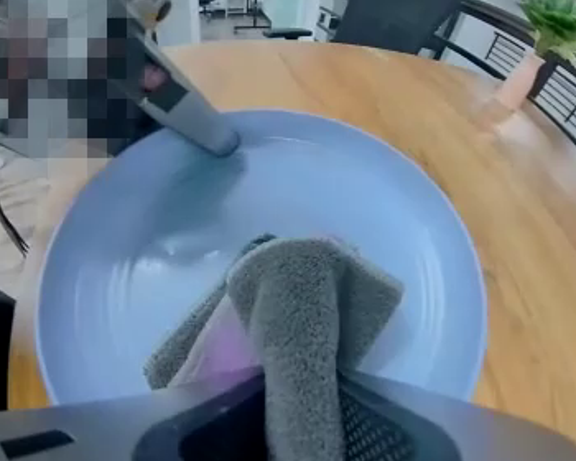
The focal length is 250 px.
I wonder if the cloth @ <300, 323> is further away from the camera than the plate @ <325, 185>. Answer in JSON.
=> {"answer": false}
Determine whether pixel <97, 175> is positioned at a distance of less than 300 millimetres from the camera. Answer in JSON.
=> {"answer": true}
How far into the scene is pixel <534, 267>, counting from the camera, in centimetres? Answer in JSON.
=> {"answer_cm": 16.6}
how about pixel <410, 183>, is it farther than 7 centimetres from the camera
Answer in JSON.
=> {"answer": true}
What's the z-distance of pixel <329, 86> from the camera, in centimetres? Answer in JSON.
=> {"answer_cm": 30.7}
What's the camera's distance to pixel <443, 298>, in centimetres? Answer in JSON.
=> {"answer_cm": 13.1}
